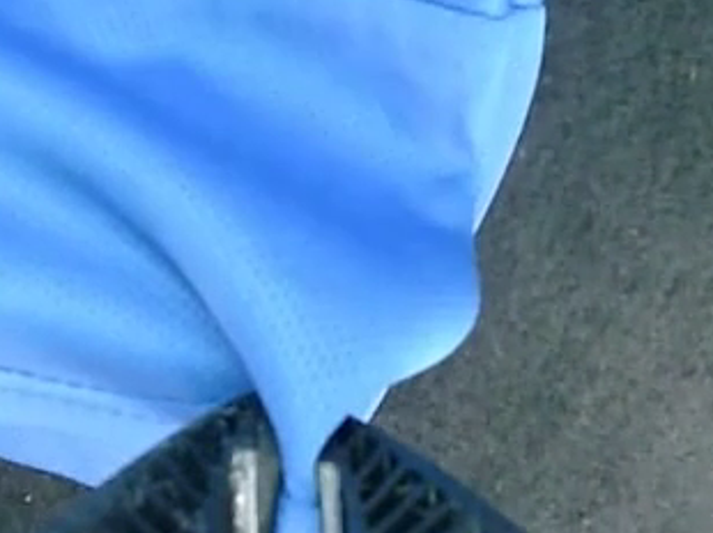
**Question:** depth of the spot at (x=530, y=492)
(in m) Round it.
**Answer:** 0.19

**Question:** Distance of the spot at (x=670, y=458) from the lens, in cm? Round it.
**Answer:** 19

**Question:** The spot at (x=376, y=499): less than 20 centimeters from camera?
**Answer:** yes

